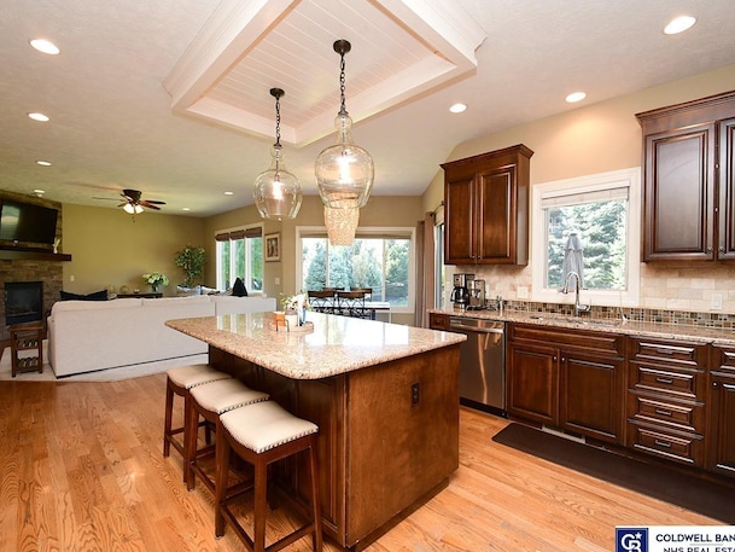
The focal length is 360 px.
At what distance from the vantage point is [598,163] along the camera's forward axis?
3088mm

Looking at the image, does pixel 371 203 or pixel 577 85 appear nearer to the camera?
pixel 577 85

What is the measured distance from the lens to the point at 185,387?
2.26m

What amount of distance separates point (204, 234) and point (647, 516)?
1008cm

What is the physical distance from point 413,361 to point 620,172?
8.15 feet

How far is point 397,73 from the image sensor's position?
263 centimetres

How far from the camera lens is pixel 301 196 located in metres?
3.22

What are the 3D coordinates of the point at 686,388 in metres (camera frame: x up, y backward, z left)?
(-0.72, -2.31, -2.05)

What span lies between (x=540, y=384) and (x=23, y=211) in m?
8.80

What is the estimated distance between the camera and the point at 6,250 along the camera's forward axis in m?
6.32

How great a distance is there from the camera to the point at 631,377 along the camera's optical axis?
252 cm

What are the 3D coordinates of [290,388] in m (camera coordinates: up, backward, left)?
(-0.63, -2.02, 0.43)

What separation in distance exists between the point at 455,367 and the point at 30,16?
3.15 metres

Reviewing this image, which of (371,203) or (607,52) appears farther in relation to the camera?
(371,203)

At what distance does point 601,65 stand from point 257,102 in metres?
2.66

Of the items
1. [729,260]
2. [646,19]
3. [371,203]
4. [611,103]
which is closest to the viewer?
[646,19]

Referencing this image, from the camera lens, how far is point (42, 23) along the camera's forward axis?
6.73 feet

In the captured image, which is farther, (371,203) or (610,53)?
(371,203)

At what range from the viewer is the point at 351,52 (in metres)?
2.40

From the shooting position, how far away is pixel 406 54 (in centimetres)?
242

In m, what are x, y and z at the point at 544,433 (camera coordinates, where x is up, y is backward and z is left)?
(-1.29, -2.96, -1.46)

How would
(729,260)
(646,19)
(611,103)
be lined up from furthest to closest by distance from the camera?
(611,103) → (729,260) → (646,19)

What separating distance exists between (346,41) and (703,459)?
3.47 m
